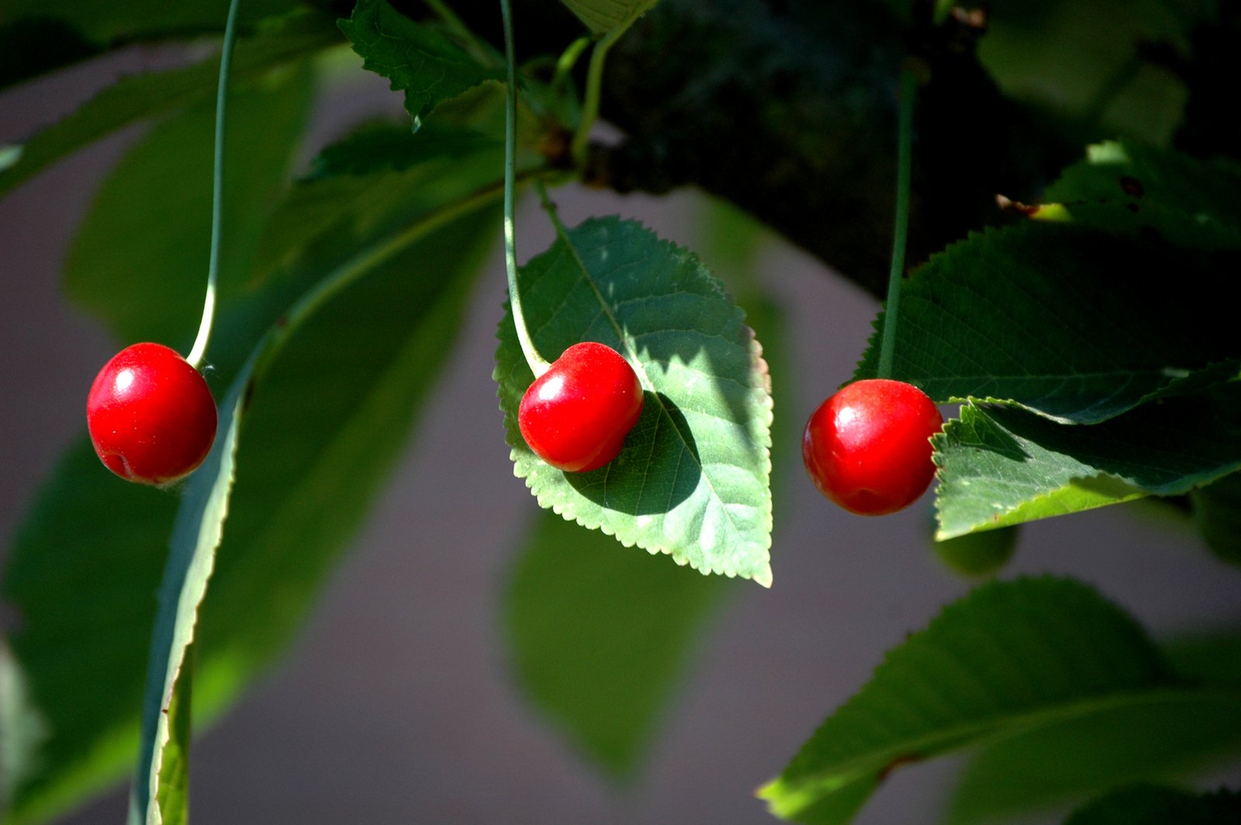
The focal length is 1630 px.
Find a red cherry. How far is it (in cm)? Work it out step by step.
Location: (150, 415)
Edge pixels: (132, 345), (169, 481)
Size in the image = sqrt((169 - 132)**2 + (481 - 345)**2) = 141 px
Physical size ~ 1.9 cm
Distance from the camera = focal length * physical size / size in the image = 1630 * 1.9 / 141 = 22.0 cm
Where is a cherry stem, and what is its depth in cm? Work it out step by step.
Location: (901, 219)
Edge pixels: (886, 376), (911, 65)
Size in the image = sqrt((911 - 886)**2 + (376 - 65)**2) = 312 px
Physical size ~ 4.7 cm
Distance from the camera = focal length * physical size / size in the image = 1630 * 4.7 / 312 = 24.6 cm
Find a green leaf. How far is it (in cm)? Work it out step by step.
Location: (682, 409)
Edge pixels: (580, 227), (731, 576)
Size in the image = sqrt((731 - 580)**2 + (576 - 227)**2) = 380 px
Physical size ~ 5.4 cm
Distance from the camera = focal length * physical size / size in the image = 1630 * 5.4 / 380 = 23.2 cm
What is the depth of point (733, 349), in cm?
23.3
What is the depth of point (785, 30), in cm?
32.5
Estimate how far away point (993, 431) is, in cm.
21.4
